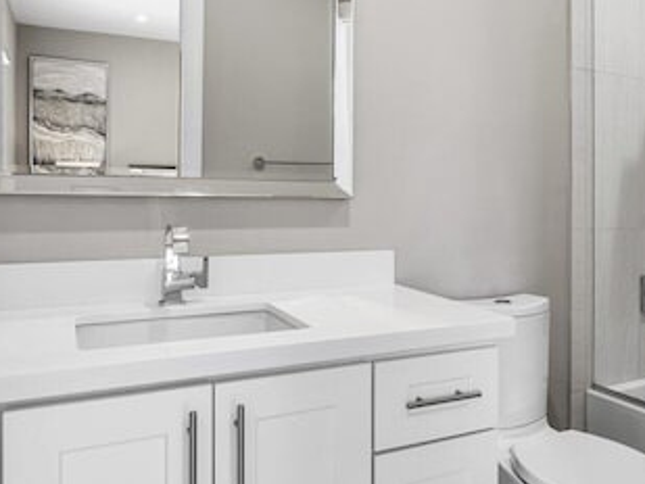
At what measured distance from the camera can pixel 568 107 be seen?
2162 mm

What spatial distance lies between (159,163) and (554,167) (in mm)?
1282

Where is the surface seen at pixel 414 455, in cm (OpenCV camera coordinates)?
(19, 42, 132)

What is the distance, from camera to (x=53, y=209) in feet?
5.16

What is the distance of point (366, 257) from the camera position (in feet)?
6.11

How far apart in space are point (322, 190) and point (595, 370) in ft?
3.85

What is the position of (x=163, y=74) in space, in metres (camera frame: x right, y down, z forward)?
(-0.37, -0.41, 1.62)

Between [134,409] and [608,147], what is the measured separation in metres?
1.72

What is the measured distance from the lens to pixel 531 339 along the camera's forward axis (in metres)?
1.91

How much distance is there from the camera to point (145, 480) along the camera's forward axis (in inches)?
44.1

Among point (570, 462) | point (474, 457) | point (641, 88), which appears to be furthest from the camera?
point (641, 88)

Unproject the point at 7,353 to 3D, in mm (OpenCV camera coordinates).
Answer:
(-495, 173, 1150)

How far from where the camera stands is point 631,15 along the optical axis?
2.02 metres

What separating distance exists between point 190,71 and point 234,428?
2.94ft

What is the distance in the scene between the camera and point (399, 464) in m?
1.30

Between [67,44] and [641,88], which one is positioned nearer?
[67,44]

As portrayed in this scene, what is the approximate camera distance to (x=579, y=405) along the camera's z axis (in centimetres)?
223

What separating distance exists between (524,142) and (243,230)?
0.98 metres

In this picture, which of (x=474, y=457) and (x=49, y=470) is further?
(x=474, y=457)

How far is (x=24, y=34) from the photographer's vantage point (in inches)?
58.5

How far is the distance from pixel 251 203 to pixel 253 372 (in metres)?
0.65

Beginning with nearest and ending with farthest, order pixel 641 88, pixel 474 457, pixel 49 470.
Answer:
pixel 49 470, pixel 474 457, pixel 641 88

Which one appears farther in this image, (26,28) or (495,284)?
(495,284)
